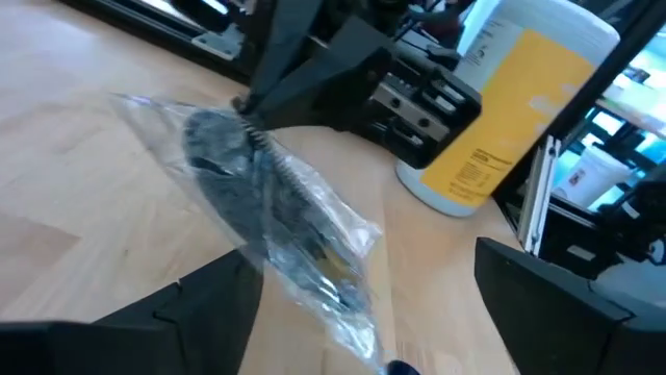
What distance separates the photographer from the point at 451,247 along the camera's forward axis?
12.42 inches

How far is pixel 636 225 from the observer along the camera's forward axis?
1.619 ft

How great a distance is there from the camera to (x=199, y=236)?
0.205 meters

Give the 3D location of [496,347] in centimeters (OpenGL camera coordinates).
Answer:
(11.4, -11.0, -23.7)

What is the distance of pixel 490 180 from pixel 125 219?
321mm

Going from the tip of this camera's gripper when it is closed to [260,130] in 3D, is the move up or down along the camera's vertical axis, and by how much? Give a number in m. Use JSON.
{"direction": "up", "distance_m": 0.040}

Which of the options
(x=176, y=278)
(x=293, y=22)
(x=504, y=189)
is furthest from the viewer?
(x=504, y=189)

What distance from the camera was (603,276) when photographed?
1.706 feet

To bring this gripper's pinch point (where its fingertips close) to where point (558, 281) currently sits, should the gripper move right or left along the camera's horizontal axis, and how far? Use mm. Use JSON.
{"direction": "right", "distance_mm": 39}

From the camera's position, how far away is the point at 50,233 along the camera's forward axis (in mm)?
167

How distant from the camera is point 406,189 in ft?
1.221

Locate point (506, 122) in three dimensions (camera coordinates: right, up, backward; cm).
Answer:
(15.6, 6.3, -30.6)

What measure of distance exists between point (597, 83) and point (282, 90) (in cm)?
40.1

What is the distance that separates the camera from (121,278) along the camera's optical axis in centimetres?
16.5

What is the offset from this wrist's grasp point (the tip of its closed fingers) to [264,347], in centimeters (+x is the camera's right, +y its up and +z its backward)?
(-4.6, -5.9, -5.9)

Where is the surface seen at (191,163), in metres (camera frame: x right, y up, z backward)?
(-0.041, 0.008, -0.096)

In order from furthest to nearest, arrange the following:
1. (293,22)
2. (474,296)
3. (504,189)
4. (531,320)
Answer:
(504,189)
(474,296)
(293,22)
(531,320)

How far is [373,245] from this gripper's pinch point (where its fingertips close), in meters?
0.162

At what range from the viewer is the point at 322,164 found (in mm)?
336

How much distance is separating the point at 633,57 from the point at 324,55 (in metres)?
0.396

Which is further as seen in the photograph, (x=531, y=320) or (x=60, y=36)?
(x=60, y=36)

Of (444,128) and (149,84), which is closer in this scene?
(444,128)

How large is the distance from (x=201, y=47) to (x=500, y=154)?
34.5 centimetres

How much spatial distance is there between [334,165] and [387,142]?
0.147m

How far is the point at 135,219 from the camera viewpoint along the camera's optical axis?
0.195 meters

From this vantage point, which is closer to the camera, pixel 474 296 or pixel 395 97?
pixel 395 97

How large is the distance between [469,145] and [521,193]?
0.551 ft
